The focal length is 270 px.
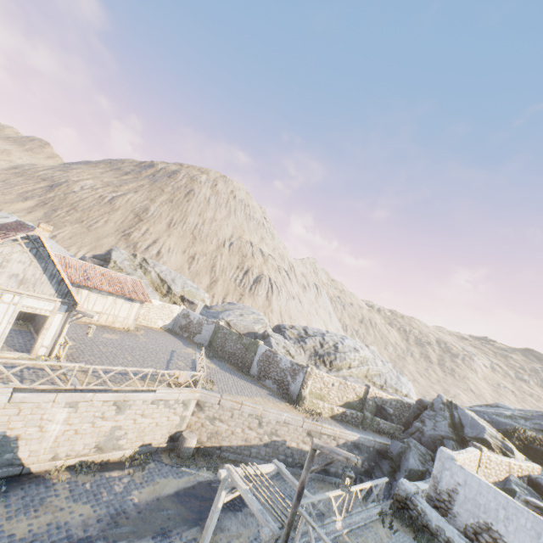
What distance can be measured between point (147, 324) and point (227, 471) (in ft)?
75.2

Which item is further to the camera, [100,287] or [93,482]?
[100,287]

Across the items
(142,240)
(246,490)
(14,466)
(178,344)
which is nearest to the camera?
(246,490)

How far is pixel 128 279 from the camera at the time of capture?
2719 cm

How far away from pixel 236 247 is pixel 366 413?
56.6 m

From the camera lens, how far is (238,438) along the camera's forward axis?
57.0ft

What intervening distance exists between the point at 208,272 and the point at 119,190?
35564 millimetres

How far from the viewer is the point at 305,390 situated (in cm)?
2200

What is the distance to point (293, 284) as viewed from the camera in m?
78.4

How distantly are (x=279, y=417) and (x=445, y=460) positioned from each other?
31.4 feet

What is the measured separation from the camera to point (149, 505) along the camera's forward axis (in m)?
11.6

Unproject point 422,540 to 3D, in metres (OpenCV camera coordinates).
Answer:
(5.73, 10.19, 10.27)

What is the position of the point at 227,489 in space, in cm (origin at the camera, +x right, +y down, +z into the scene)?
(-174, 864, 1078)

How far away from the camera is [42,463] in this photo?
1130 centimetres

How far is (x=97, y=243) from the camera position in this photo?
5262cm

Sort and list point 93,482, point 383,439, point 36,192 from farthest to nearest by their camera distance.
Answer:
point 36,192, point 383,439, point 93,482

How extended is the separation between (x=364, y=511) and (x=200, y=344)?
73.4ft

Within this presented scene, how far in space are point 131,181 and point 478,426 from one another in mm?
88526

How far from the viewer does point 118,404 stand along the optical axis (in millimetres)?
13281

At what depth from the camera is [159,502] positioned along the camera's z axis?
1195cm

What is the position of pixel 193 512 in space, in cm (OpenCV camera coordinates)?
(-347, 1076, 1214)

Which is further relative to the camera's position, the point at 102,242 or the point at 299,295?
the point at 299,295

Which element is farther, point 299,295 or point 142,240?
point 299,295
